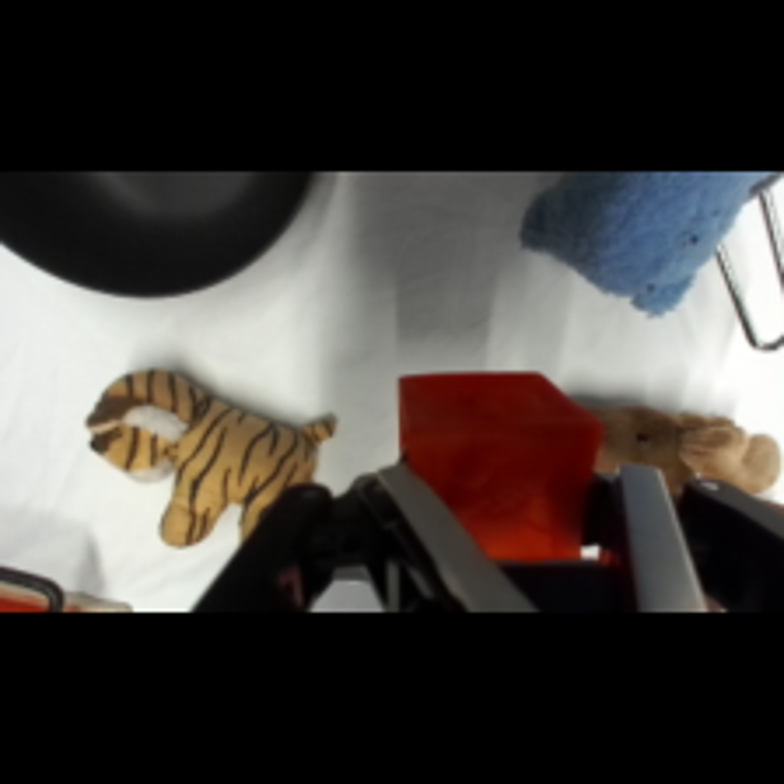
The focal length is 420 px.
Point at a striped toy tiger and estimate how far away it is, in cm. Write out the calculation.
Position in the image: (197, 449)
Edge pixels: (175, 545), (218, 398)
Apparent size = √((218 - 175)² + (545 - 398)²) = 153 px
Physical size ≈ 8.6 cm
Depth = focal length · physical size / apparent size = 420 · 8.6 / 153 = 23.6 cm
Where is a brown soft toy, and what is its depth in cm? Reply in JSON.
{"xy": [691, 446], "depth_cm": 25.1}
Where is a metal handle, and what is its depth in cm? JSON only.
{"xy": [736, 299], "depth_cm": 23.2}
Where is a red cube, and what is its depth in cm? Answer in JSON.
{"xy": [495, 460], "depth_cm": 12.0}
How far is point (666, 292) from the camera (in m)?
0.19
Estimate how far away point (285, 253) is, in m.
0.25
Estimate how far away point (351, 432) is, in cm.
29.0
